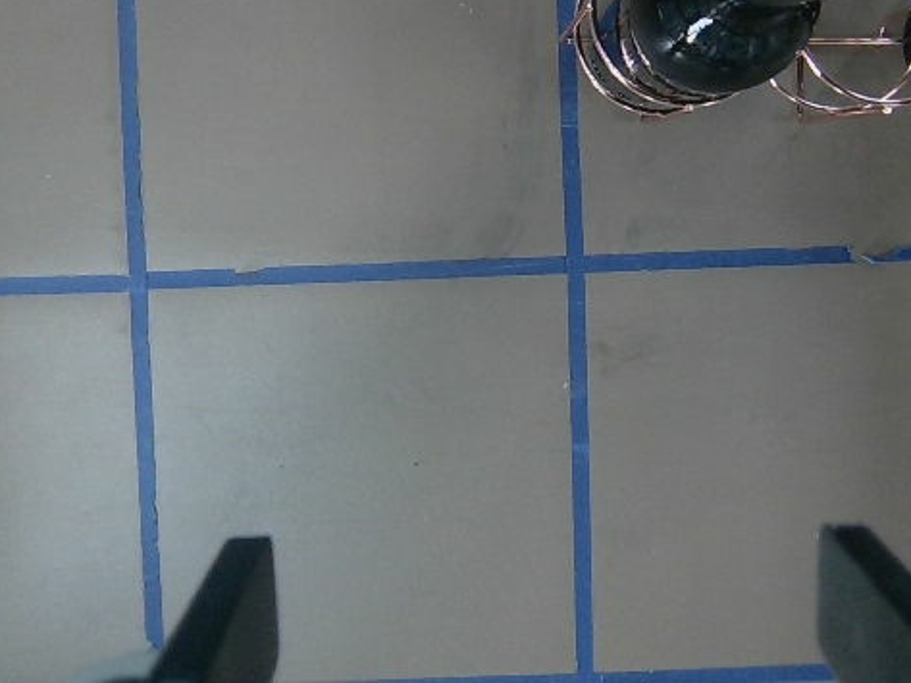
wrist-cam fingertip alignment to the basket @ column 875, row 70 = 20.8 cm right, 11.1 cm up
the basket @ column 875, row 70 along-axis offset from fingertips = 34.1 cm
